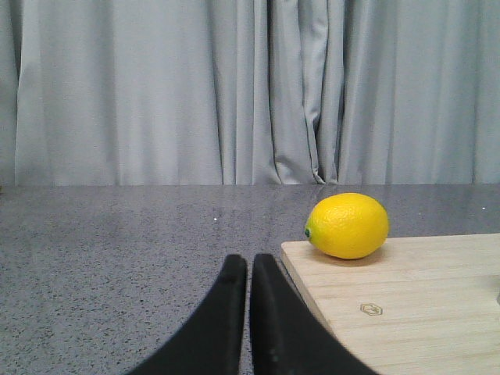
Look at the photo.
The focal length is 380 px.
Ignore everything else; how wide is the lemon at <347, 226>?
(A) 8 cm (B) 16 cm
A
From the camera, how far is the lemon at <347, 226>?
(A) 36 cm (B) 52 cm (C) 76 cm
A
